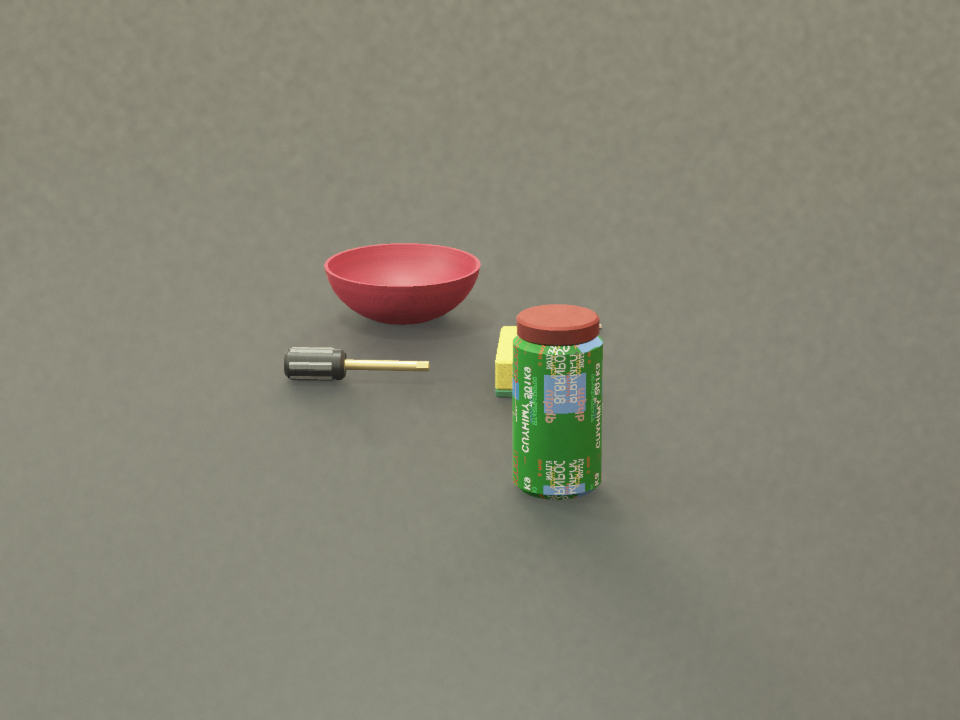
The bowl at x=402, y=280 or the jar at x=557, y=402: which one is farther away from the camera? Reply in plain English. Answer: Of the bowl at x=402, y=280 and the jar at x=557, y=402, the more remote from the camera is the bowl.
open gripper how much for the jar at x=557, y=402? Reply in plain English. Answer: For the jar at x=557, y=402, the width is 0.07m.
Need the jar at x=557, y=402's length. Reply in plain English. Answer: In real life, the jar at x=557, y=402 is about 0.15m long.
What's the camera's distance to the screwdriver at x=336, y=364? Reply in plain English. Answer: The screwdriver at x=336, y=364 lies at roughly 2.64m from the camera.
